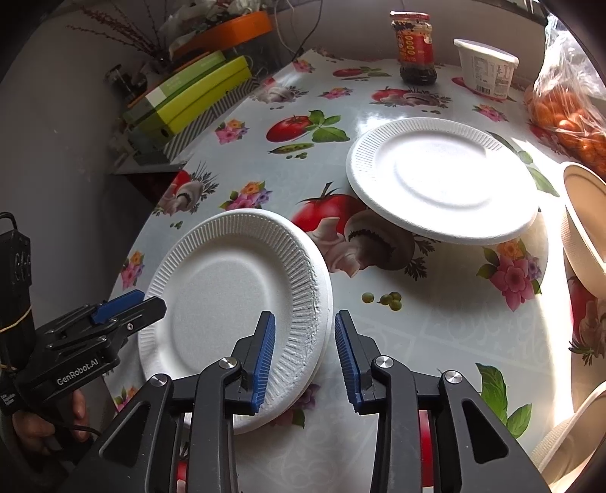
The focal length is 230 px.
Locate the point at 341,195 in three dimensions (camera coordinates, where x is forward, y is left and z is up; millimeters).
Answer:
(194, -33, 54)

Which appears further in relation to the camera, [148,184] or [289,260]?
[148,184]

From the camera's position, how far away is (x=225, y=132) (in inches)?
12.61

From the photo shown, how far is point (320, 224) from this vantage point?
18.5cm

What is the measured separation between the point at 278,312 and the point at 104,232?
3.409ft

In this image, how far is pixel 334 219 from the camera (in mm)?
183

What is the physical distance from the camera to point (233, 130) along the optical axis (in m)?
0.324

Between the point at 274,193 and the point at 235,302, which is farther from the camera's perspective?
the point at 274,193

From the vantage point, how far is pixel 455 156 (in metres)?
0.176

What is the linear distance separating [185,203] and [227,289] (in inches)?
6.78

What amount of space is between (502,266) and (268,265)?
17.1 cm

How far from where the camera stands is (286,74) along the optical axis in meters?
0.368

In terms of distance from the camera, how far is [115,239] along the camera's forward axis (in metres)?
0.789

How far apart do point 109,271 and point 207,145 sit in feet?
2.931

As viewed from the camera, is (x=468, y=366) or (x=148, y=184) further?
(x=148, y=184)

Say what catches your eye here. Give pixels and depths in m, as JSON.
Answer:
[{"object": "table", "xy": [436, 322], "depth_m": 0.121}]

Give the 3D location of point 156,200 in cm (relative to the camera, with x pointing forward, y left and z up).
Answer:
(90.7, 67.8, 26.6)

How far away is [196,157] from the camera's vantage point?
302 mm
